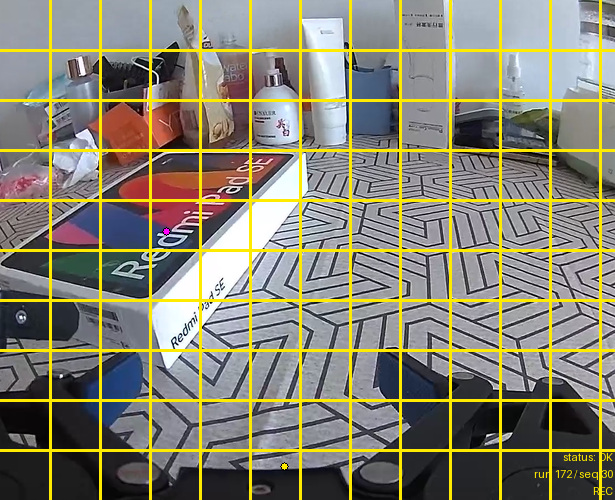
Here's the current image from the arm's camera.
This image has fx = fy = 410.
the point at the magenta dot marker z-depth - 11.2 inches
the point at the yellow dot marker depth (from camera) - 6.6 inches
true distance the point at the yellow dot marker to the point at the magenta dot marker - 7.3 inches
